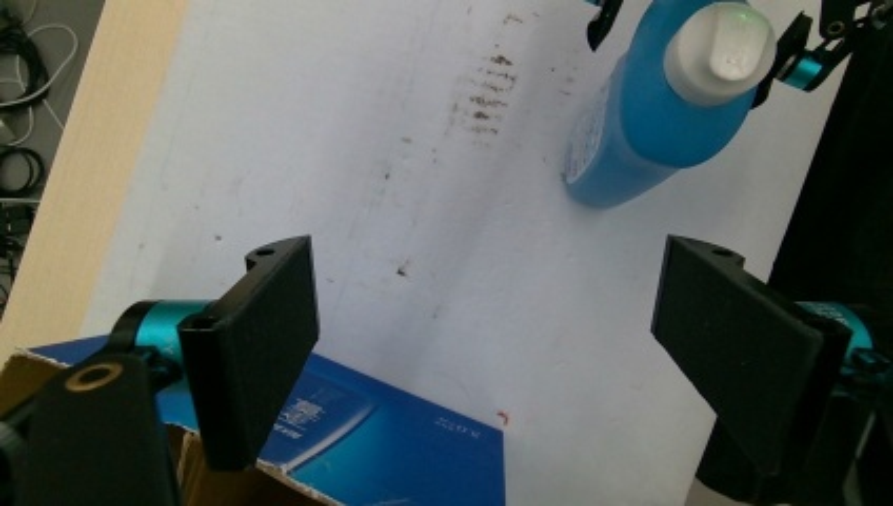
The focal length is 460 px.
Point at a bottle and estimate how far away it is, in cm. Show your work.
Location: (664, 117)
Edges: (614, 72), (727, 142)
Size in pixels = sqrt((727 - 614)^2 + (142 - 72)^2) = 133 px
Actual size ≈ 5.6 cm
Distance = focal length * actual size / size in pixels = 460 * 5.6 / 133 = 19.4 cm
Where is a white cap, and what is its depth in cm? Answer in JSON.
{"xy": [721, 49], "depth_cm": 15.0}
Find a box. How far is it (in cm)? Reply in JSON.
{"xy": [367, 448], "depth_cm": 24.4}
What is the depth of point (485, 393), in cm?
34.7
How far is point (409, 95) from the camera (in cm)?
35.7
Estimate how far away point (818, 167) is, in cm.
37.0
